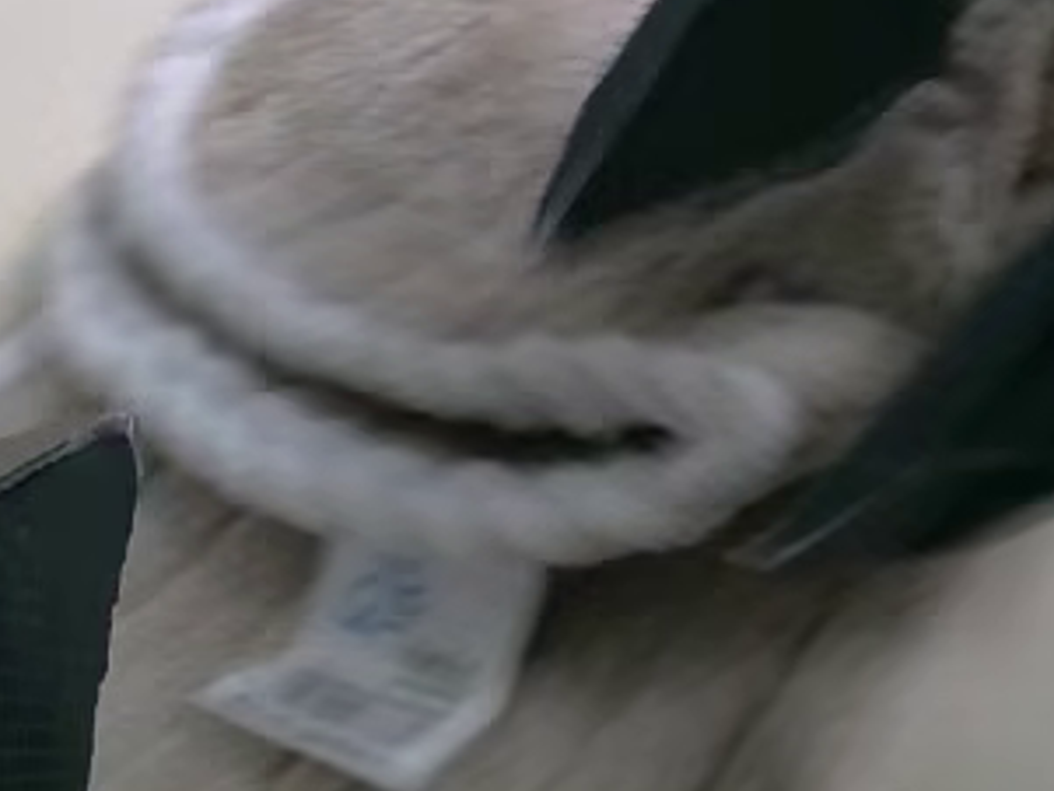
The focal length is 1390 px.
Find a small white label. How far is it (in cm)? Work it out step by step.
Location: (400, 666)
Edge pixels: (326, 761), (414, 559)
Apparent size = sqrt((414 - 326)^2 + (761 - 559)^2) = 220 px
Real size ≈ 2.2 cm
Distance from the camera = focal length * real size / apparent size = 1390 * 2.2 / 220 = 13.9 cm
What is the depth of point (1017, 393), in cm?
11.0
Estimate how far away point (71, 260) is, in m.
0.169
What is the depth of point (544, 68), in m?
0.169
